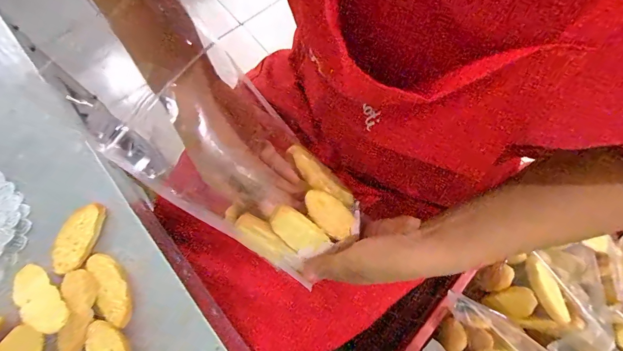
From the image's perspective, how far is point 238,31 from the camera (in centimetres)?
135.9

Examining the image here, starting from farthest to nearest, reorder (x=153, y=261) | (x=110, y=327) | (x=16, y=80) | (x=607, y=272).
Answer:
(x=16, y=80), (x=607, y=272), (x=153, y=261), (x=110, y=327)

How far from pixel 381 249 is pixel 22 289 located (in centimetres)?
37.7

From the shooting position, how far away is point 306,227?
0.315m

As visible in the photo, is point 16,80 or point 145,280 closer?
point 145,280

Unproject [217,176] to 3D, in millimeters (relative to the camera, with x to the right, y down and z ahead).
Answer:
(-88, 1, 313)

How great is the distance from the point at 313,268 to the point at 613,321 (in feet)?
1.402

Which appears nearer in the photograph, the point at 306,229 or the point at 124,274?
the point at 306,229

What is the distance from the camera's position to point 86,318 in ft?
1.191

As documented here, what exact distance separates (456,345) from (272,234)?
331 millimetres

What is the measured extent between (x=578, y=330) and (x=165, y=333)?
0.522m

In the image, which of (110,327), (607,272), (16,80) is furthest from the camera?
(16,80)

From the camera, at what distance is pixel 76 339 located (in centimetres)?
35.5

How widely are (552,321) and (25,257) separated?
67.8cm

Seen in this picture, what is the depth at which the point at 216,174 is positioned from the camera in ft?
1.024

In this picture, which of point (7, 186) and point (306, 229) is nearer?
point (306, 229)

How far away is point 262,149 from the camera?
0.330 meters

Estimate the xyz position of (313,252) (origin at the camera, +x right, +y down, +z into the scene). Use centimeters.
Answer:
(0.2, 7.7, 33.7)

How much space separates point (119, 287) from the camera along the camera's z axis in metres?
0.373

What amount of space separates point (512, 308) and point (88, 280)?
543 millimetres

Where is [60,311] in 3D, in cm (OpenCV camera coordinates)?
(-25.7, 13.9, 34.5)

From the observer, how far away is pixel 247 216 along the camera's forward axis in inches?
12.07

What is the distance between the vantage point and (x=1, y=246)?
39.7 centimetres
